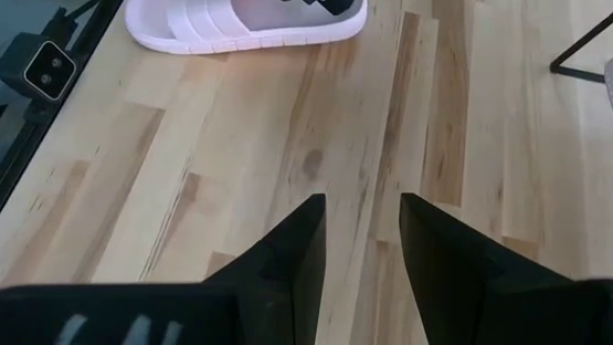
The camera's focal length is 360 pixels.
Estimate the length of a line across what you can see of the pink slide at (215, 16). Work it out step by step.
Real size ≈ 25.7 cm
Edge pixels: (126, 13), (364, 21)
Apparent size = √((364 − 126)² + (21 − 13)²) = 238 px
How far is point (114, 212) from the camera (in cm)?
31.5
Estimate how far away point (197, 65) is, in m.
0.381
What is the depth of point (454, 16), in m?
0.450
